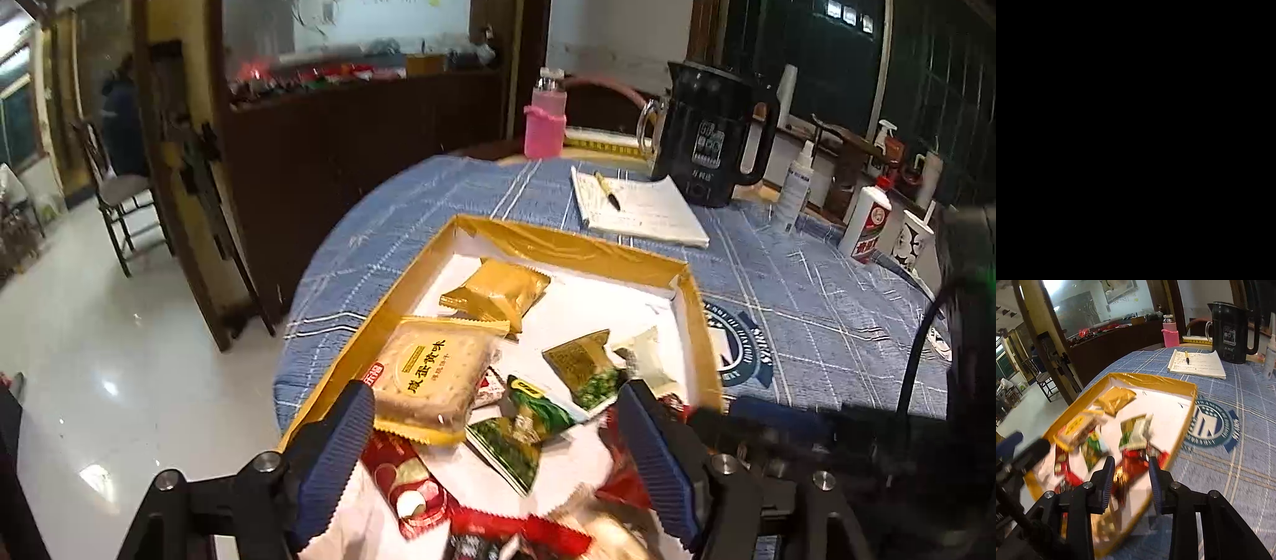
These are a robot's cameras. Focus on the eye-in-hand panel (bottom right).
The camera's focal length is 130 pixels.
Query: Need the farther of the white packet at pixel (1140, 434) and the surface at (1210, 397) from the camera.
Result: The surface at (1210, 397)
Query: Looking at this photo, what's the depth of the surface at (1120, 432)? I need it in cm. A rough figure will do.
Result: Approximately 24 cm
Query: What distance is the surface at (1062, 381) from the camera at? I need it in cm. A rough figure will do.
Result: Approximately 121 cm
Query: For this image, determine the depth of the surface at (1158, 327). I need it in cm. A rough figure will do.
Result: Approximately 126 cm
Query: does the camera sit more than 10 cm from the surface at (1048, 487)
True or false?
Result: True
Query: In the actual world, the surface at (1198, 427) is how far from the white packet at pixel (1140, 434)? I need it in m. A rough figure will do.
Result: Approximately 0.11 m
